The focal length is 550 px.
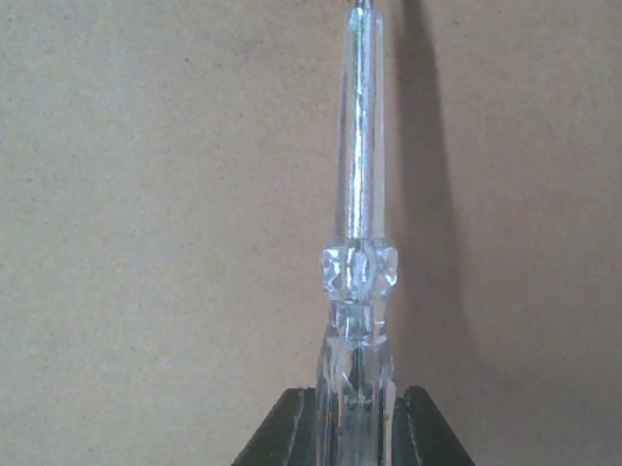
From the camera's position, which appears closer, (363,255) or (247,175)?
(363,255)

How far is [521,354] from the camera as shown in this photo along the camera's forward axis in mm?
109

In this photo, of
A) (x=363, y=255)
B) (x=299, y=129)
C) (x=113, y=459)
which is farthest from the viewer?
(x=113, y=459)

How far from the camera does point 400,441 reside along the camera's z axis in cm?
7.0

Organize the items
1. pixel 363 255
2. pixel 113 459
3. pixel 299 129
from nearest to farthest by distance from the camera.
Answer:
pixel 363 255 < pixel 299 129 < pixel 113 459

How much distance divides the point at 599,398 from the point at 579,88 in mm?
63

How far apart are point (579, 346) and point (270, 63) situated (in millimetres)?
83

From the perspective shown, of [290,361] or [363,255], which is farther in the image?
[290,361]

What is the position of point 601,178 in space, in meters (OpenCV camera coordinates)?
(0.055, -0.010, 0.099)

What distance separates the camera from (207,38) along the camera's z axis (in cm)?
10.2

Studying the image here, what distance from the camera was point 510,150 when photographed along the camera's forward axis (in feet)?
0.328

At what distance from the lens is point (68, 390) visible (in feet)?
0.404

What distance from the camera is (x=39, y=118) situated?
110 mm

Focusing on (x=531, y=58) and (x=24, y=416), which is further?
(x=24, y=416)

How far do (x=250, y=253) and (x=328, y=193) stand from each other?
0.020 metres

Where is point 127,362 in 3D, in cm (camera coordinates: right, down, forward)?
(-3.9, 2.8, 12.0)

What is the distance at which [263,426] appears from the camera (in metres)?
0.075

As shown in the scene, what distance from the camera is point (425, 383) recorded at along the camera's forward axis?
11.3 centimetres

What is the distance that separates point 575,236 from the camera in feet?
0.334

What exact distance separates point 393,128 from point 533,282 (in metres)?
0.041

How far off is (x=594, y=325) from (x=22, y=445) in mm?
127

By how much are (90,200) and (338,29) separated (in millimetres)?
59

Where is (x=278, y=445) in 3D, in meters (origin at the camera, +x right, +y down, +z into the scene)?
(-0.004, 0.027, 0.070)
